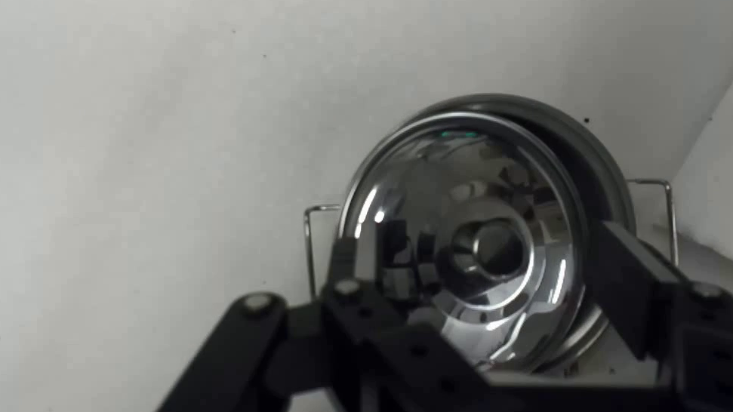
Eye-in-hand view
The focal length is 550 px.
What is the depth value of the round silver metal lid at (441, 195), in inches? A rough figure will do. 7 in
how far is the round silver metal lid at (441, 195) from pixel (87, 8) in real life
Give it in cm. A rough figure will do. 16 cm
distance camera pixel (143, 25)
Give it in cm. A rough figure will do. 22 cm
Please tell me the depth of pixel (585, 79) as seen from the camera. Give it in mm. 220 mm
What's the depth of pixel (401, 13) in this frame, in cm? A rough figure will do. 22 cm
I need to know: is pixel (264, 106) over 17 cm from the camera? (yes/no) yes
